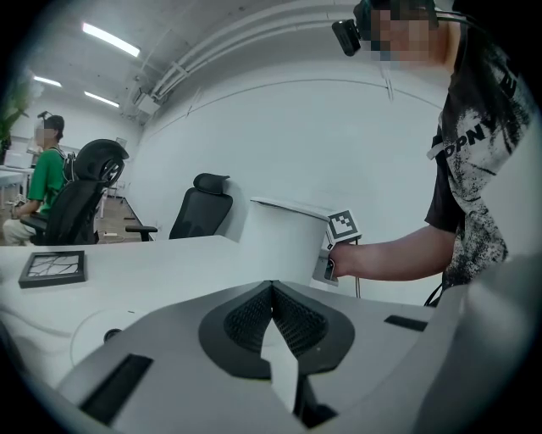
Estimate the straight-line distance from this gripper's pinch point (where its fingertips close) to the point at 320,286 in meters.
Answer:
0.41

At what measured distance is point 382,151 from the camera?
0.59m

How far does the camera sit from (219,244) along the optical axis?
58.9cm

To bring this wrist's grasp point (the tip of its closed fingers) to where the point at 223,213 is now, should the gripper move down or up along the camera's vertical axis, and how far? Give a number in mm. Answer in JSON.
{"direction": "up", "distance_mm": 83}

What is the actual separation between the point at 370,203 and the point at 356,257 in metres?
0.59

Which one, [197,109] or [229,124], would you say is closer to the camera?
[229,124]

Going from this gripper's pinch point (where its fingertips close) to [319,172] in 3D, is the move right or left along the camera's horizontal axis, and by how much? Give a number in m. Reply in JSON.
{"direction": "right", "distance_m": 0.298}

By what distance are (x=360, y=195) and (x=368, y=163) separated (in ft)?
0.70

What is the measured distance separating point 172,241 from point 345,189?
917 mm

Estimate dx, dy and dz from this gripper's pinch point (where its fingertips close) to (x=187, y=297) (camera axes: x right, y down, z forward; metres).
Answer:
(-0.182, 0.115, 0.104)

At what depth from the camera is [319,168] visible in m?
0.75

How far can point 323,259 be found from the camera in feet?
0.83

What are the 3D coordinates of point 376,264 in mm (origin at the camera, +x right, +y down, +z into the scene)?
(201, 90, 195)

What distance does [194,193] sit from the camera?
3.175 feet

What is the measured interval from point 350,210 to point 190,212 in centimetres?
105.7

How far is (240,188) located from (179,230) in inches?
23.26

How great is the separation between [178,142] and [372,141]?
2.28 m

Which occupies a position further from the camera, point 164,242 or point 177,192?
point 177,192

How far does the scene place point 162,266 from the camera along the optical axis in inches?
10.85

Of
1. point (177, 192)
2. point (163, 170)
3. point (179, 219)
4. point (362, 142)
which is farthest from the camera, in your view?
point (163, 170)

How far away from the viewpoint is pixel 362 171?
2.106 ft

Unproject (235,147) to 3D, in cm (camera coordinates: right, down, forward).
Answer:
(-30.6, -62.1, 102.1)

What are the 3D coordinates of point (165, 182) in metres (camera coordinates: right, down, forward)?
(-1.559, -0.519, 1.550)

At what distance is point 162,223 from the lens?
1.52 metres

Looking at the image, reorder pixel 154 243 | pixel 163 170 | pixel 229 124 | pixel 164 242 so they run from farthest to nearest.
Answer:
pixel 163 170, pixel 229 124, pixel 164 242, pixel 154 243

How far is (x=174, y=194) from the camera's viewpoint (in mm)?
1394

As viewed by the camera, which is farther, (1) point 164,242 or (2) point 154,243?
(1) point 164,242
